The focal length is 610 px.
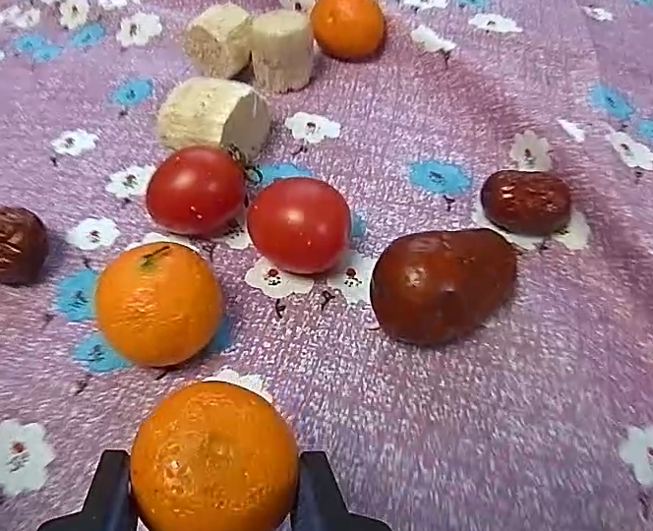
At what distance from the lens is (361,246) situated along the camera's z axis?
0.198m

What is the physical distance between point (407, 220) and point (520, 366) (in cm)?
6.3

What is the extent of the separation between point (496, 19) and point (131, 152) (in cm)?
20.7

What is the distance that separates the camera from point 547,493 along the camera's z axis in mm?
143

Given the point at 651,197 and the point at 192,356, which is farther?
the point at 651,197

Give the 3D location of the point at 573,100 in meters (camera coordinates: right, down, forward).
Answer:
(0.115, -0.075, 0.255)

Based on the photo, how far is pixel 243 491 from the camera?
100 mm

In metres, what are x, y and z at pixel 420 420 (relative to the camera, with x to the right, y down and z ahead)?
(0.026, 0.041, 0.158)

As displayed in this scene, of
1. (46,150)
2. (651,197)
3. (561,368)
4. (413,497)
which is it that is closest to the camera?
(413,497)

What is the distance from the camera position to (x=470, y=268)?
0.163 metres

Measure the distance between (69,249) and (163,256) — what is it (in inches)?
2.40

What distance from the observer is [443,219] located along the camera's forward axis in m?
0.204

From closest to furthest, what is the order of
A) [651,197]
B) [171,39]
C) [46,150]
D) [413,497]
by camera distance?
1. [413,497]
2. [651,197]
3. [46,150]
4. [171,39]

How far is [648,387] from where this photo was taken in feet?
0.532

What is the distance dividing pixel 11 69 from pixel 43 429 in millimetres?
228

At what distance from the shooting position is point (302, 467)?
0.112 m

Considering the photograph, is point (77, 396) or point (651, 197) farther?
point (651, 197)

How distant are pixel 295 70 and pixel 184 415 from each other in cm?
18.0

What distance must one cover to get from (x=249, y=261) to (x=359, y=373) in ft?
0.176

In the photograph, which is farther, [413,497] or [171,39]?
[171,39]

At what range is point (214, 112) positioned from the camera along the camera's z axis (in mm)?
204

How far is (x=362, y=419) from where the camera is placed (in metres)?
0.158

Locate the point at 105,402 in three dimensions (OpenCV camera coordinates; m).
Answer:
(-0.062, 0.039, 0.160)
